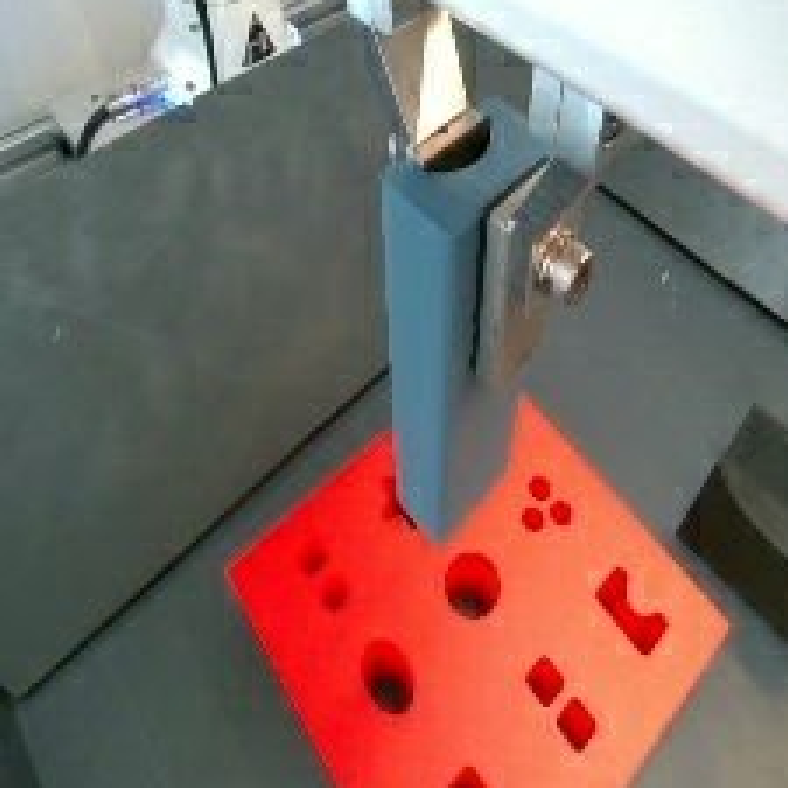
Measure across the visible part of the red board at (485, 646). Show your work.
Physical size ≈ 22.9 cm
Endpoints: (334, 776), (635, 518)
Size in the image = √((635 − 334)² + (776 − 518)²) = 396 px
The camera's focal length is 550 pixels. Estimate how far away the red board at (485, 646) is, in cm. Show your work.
Depth = focal length × physical size / size in the image = 550 × 22.9 / 396 = 31.8 cm
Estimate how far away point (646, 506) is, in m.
0.441
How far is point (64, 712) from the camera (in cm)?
35.5
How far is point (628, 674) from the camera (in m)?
0.329
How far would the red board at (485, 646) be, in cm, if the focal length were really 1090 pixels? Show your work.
Depth = focal length × physical size / size in the image = 1090 × 22.9 / 396 = 63.0 cm
